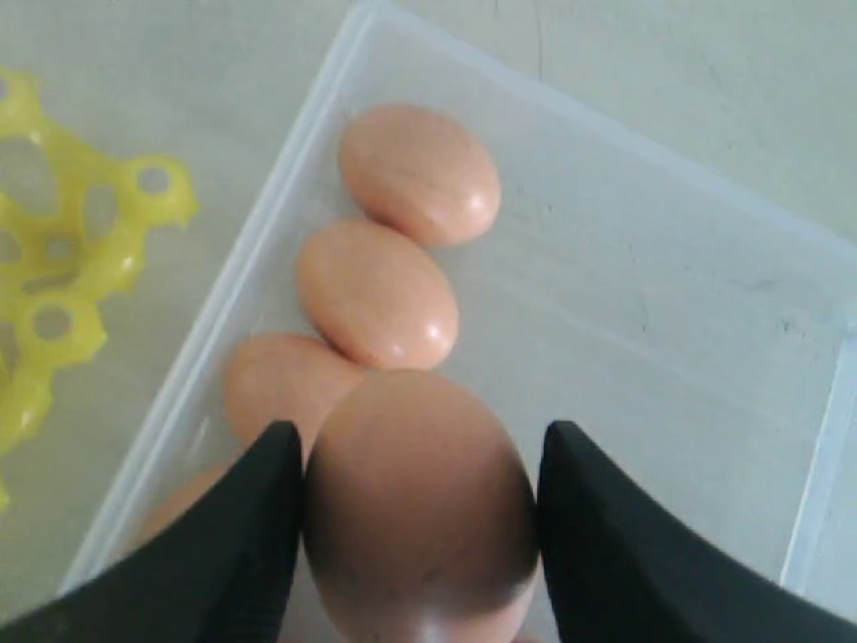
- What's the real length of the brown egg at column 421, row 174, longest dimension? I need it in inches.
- Around 2.3 inches
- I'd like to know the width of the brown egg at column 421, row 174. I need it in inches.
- Around 1.6 inches
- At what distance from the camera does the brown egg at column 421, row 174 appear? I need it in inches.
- Around 8.4 inches
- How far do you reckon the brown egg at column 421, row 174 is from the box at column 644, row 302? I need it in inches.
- Around 4.4 inches
